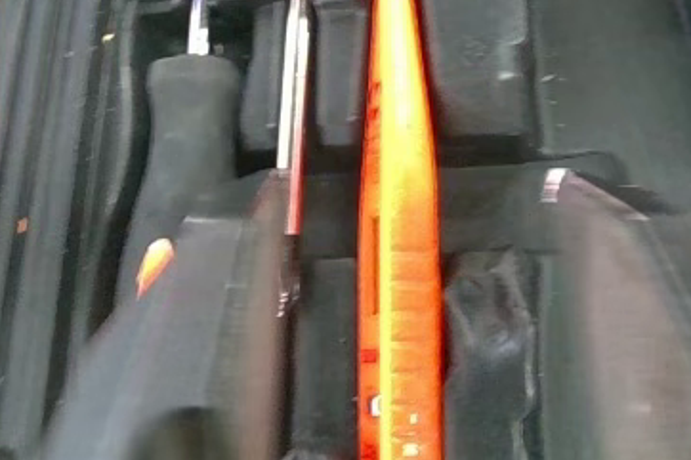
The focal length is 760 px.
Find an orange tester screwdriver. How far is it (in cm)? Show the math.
Location: (396, 235)
Edge pixels: (361, 214), (438, 214)
Apparent span = 438 − 361 = 77 px
Real span ≈ 1.4 cm
Distance from the camera = focal length × real span ÷ apparent span = 760 × 1.4 ÷ 77 = 13.8 cm
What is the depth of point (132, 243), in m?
0.144
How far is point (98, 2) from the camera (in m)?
0.156
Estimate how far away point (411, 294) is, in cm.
12.4
